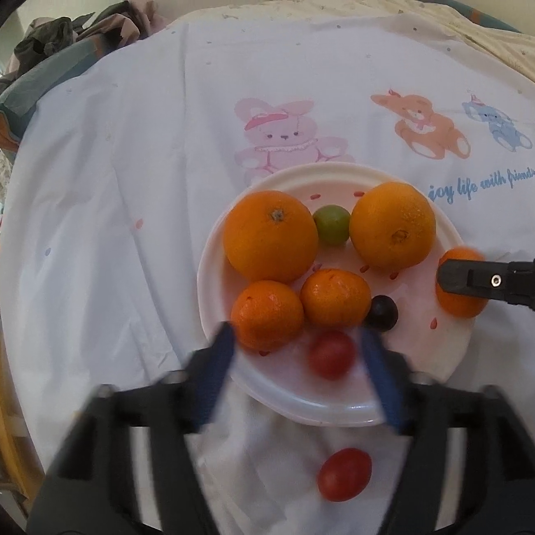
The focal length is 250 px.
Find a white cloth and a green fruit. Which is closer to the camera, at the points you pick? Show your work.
White cloth: at (118, 192), depth: about 20.3 cm
Green fruit: at (331, 218), depth: about 17.7 cm
Comparison: 17.7 < 20.3
Closer to the camera: green fruit
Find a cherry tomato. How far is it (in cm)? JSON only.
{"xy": [331, 357], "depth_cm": 13.7}
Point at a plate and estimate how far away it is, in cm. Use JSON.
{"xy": [434, 338], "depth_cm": 15.4}
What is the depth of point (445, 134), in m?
0.236
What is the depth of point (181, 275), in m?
0.173
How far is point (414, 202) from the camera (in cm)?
14.6
